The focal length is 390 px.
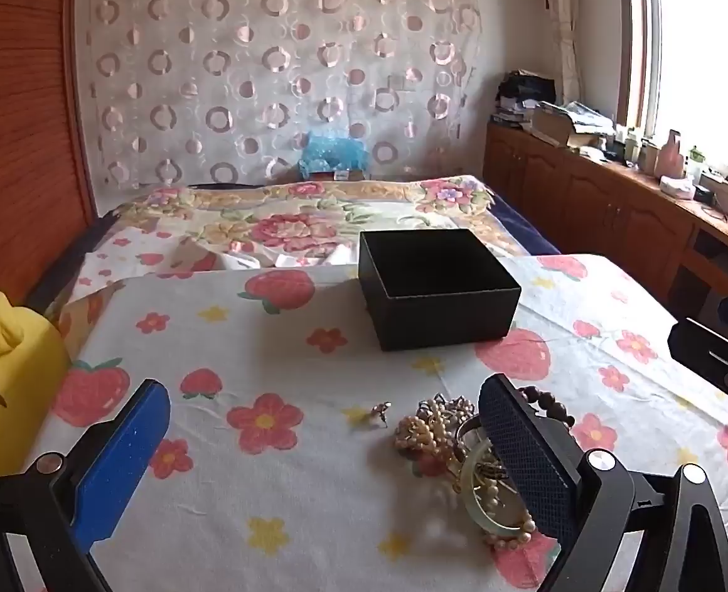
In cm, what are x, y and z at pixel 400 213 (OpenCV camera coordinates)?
(13.0, -29.0, 133.9)

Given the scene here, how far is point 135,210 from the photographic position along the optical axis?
1138 millimetres

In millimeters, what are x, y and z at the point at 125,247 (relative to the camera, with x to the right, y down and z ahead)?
(-654, -127, 912)

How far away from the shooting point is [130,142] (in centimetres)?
176.3

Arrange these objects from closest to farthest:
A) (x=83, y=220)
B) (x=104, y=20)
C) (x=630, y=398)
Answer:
(x=630, y=398) → (x=83, y=220) → (x=104, y=20)

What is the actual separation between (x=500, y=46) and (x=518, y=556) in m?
2.525

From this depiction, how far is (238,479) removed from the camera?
0.729 ft

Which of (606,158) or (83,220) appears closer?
(83,220)

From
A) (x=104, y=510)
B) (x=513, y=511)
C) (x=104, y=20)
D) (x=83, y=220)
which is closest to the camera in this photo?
(x=104, y=510)

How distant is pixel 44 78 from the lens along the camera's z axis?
681 millimetres

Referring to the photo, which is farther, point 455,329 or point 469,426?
point 455,329

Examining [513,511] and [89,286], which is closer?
[513,511]

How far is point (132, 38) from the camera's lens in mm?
1444

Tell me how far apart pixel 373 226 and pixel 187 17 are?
156.6 cm

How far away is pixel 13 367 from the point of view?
365 mm

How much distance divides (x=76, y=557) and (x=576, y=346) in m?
0.407

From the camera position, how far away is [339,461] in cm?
24.3

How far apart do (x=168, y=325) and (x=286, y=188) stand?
1197 millimetres

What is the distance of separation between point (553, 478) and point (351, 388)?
0.238 meters

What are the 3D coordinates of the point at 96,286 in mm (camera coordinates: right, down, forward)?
(-586, -13, 706)

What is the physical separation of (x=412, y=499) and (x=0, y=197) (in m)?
1.015

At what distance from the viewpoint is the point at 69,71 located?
2.624 feet

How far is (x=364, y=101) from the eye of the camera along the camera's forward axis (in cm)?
199.2
